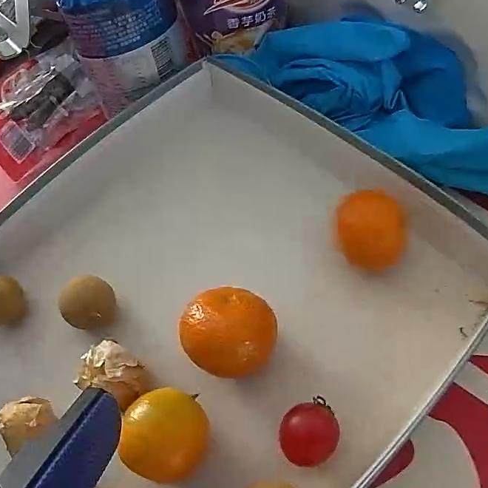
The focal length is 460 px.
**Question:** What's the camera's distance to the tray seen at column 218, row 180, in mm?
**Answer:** 239

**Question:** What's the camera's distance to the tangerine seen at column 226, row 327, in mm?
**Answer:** 165

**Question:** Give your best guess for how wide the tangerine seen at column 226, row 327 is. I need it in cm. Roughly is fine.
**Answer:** 4

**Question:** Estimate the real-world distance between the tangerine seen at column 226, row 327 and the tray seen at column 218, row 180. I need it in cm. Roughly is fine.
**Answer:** 10

